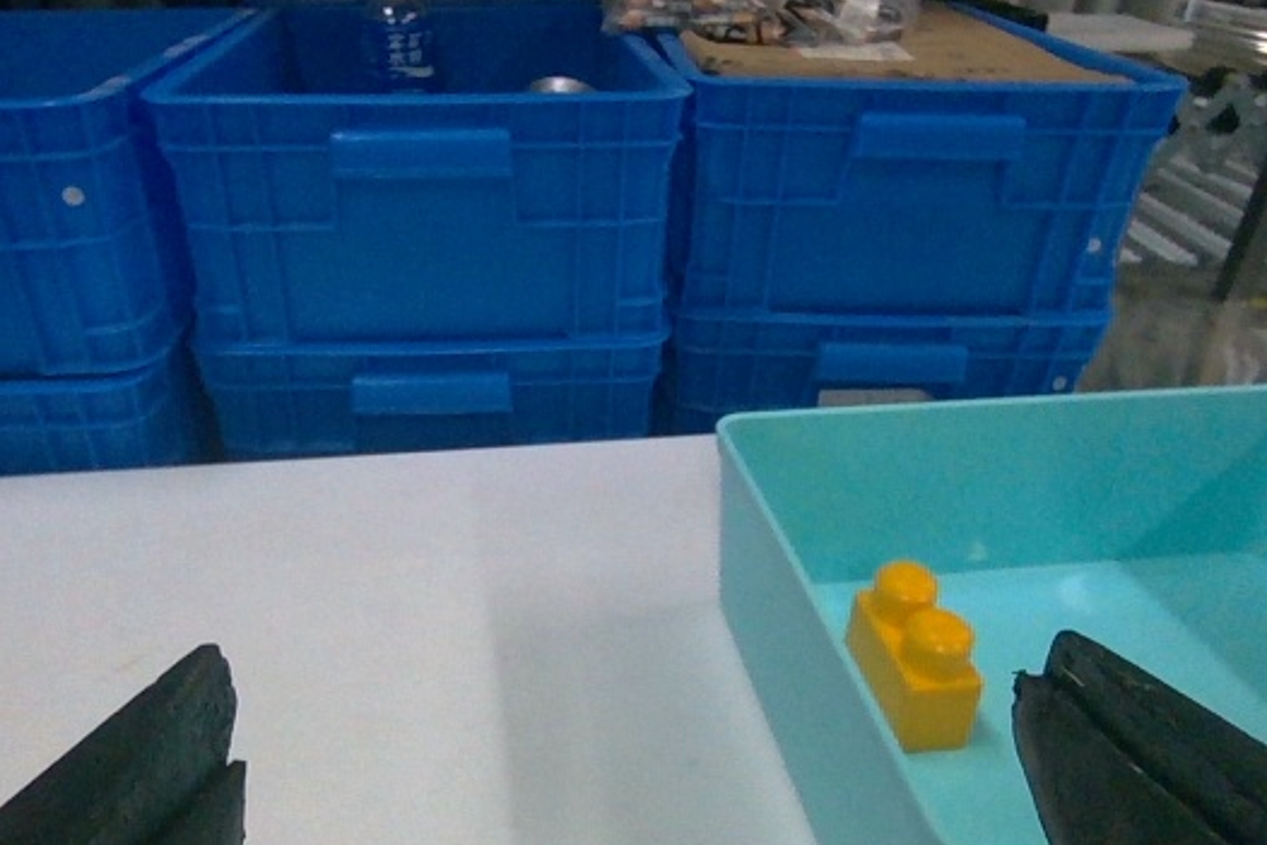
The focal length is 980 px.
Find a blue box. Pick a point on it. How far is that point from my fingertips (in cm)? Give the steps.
Where the fingertips would meet: at (641, 660), depth ≈ 10.0 cm
Blue box: at (487, 208), depth ≈ 58.5 cm
Ahead = object depth - fingertip depth = 58.5 - 10.0 = 48.5 cm
Right of the fingertips ≈ -5.0 cm
Down from the fingertips ≈ -16.2 cm
Straight-line distance = √(ahead² + right² + down²) = √(48.5² + (-5.0)² + (-16.2)²) = 51.4 cm
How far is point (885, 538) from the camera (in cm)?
48.4
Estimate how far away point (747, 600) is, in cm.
42.3
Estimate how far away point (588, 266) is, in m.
0.61
